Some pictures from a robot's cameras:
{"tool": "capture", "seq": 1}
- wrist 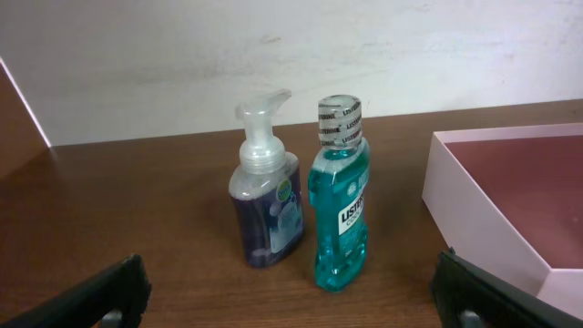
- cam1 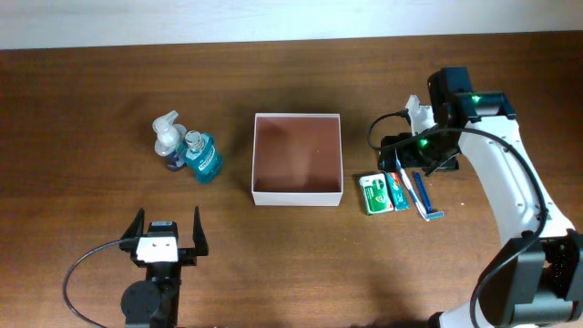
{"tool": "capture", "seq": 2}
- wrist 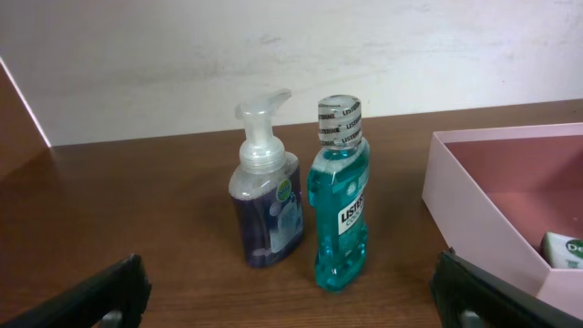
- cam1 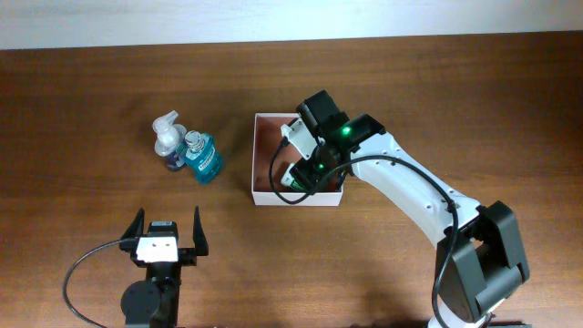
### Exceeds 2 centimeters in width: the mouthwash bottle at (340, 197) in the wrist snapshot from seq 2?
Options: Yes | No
Yes

